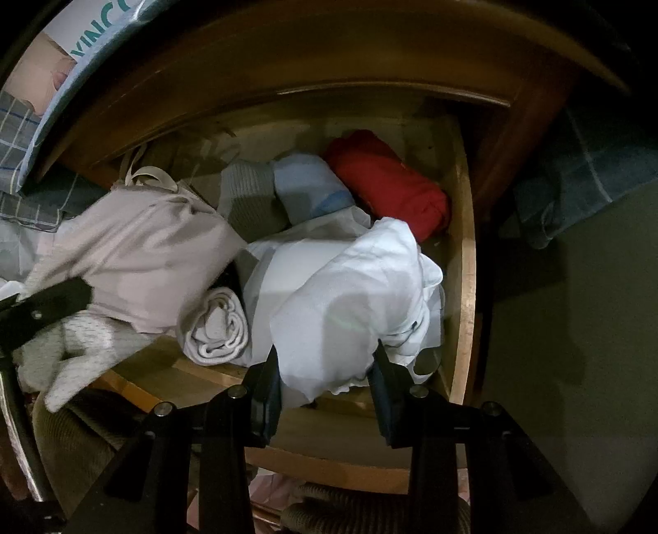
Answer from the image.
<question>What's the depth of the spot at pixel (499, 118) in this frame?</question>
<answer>0.104 m</answer>
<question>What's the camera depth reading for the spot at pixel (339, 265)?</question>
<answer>0.105 m</answer>
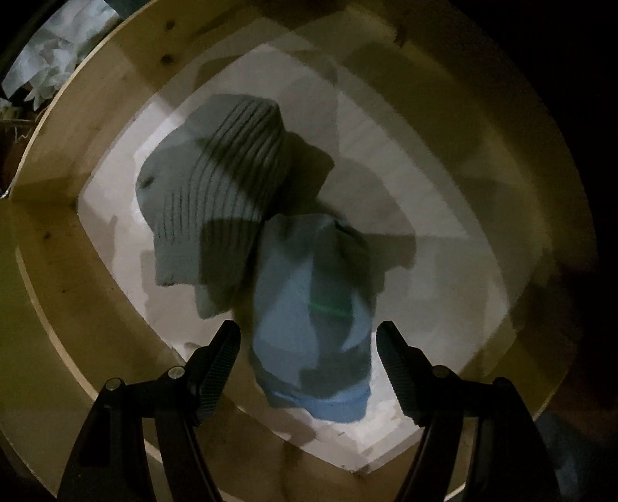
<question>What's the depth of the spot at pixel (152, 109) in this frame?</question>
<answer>0.108 m</answer>
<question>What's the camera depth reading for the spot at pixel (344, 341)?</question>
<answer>0.079 m</answer>
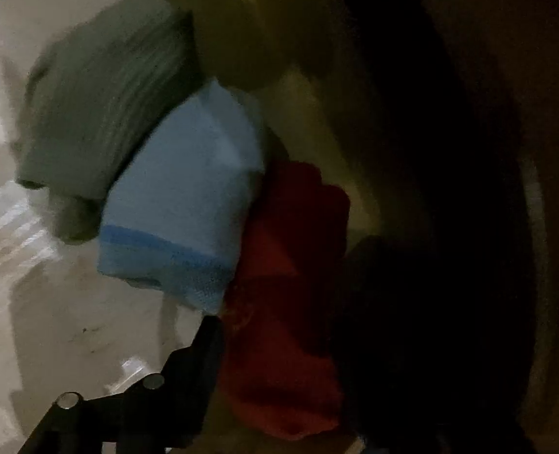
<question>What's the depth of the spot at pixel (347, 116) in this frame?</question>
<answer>0.195 m</answer>
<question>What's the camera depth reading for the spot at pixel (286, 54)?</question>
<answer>0.184 m</answer>
